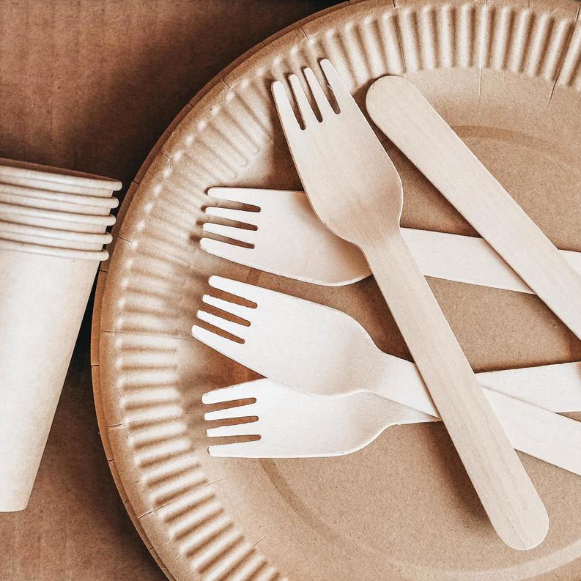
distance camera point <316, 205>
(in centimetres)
27.4 cm
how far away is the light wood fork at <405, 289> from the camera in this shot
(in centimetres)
27.3 cm
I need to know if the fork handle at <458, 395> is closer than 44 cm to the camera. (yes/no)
yes
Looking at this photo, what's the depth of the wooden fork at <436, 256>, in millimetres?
277 mm
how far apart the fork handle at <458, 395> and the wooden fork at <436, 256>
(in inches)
1.8 in
